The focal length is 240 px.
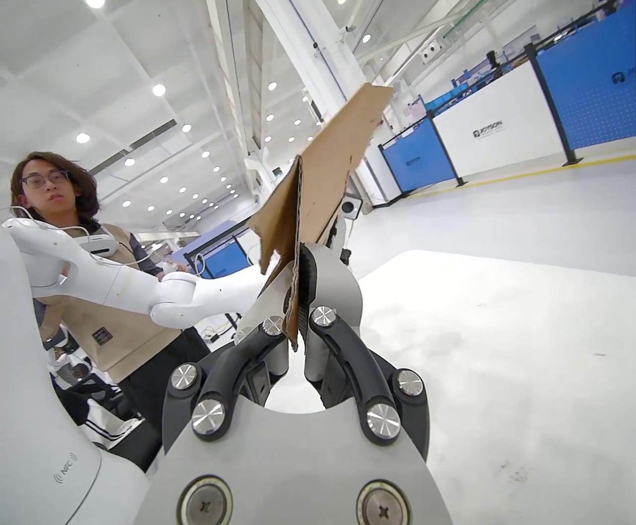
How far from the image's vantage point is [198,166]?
5.76m

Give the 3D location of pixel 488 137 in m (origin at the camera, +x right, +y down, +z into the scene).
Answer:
(2.016, -1.257, 2.447)

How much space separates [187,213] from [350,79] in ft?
14.61

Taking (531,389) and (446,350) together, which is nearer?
(531,389)

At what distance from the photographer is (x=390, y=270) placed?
0.72 metres

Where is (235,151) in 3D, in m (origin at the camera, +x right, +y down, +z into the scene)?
(-1.638, -2.530, 5.954)

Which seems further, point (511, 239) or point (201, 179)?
point (201, 179)

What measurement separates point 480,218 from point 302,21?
360.7 centimetres

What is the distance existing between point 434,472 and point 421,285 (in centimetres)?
38.4

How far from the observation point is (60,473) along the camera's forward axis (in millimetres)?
252

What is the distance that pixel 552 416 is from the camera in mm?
213

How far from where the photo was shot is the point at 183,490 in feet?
0.16

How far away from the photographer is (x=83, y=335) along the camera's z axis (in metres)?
0.69

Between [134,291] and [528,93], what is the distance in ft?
10.51

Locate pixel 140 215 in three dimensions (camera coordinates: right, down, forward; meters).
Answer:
(-3.657, -0.900, 5.551)

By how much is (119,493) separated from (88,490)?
3.8 centimetres

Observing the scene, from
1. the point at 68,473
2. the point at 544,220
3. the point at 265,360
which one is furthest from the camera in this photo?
the point at 544,220

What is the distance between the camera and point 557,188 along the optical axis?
5.819ft

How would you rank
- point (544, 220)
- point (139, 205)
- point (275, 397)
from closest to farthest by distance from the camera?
point (275, 397), point (544, 220), point (139, 205)

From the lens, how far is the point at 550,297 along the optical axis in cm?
33.0

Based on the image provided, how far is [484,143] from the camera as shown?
251.0 centimetres

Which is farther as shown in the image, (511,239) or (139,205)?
(139,205)

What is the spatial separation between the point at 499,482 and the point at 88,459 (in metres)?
0.47
